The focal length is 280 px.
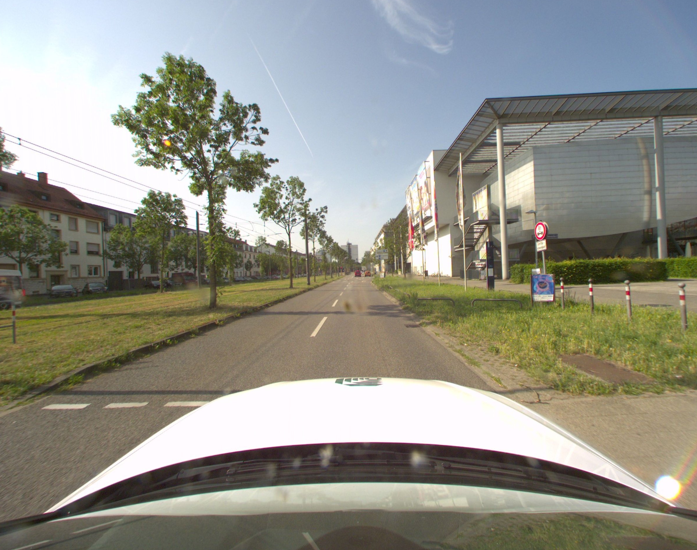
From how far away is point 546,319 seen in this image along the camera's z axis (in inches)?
286

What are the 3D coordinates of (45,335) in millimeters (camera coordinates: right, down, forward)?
(-7806, 1535, 7529)

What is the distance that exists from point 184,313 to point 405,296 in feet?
31.0

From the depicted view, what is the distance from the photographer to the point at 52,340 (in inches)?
269

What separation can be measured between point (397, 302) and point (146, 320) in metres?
9.75

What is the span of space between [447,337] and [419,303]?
5.32 metres

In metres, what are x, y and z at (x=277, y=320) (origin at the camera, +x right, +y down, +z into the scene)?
(-2.27, 1.45, 9.20)

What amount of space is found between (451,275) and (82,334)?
43665 mm

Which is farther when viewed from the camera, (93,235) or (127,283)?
(127,283)

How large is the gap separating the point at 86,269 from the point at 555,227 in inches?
2320

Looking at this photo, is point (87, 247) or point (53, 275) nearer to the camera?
point (53, 275)

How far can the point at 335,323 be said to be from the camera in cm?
843

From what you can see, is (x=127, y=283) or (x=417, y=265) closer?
(x=127, y=283)

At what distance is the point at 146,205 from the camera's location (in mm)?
23272

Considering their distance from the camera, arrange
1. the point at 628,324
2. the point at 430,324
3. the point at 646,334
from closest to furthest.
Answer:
the point at 646,334
the point at 628,324
the point at 430,324

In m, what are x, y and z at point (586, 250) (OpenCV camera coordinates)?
(32.19, -3.27, 37.52)

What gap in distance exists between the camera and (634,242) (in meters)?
43.3

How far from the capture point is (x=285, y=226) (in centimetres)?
2375

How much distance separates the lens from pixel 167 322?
8534 mm

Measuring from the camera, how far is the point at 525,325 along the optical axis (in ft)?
21.5

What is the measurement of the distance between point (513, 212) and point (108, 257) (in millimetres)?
49603

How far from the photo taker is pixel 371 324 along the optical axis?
8.31 meters

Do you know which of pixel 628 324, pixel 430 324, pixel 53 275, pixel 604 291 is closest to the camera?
pixel 628 324
